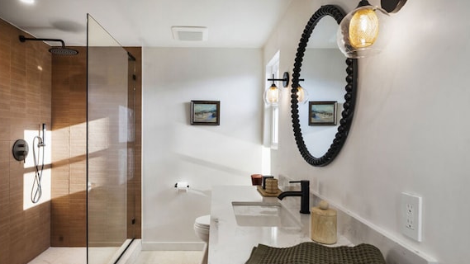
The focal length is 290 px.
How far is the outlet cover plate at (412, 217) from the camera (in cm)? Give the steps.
Opposite edges: (411, 193), (411, 238)
Physical size ~ 13.9 cm
Apparent size = 238 - 193 = 45 px
Depth = focal length * physical size / apparent size = 290 * 13.9 / 45 = 89.6 cm
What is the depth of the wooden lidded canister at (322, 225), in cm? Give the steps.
Opposite edges: (324, 200), (323, 244)
Physical size ~ 17.8 cm
Apparent size = sqrt((324 - 323)**2 + (244 - 200)**2) = 44 px
Depth = focal length * physical size / apparent size = 290 * 17.8 / 44 = 117.3 cm
